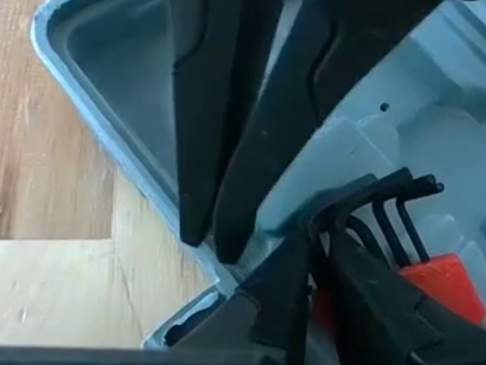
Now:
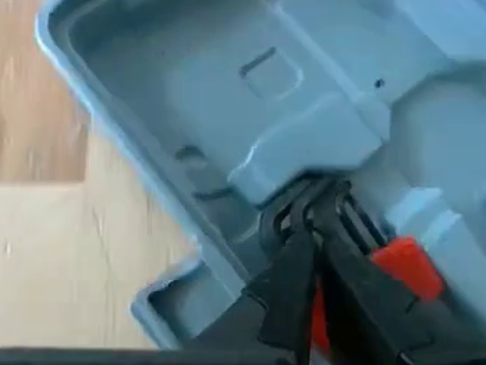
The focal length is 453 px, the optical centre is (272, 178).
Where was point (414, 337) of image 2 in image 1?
on the gripper
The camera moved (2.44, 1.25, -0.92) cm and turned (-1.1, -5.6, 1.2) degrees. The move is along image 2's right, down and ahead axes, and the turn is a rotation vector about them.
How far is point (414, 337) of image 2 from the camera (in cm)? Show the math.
Same point in image 1: it moves with the camera, so can't triangulate
Depth ≈ 6.0 cm
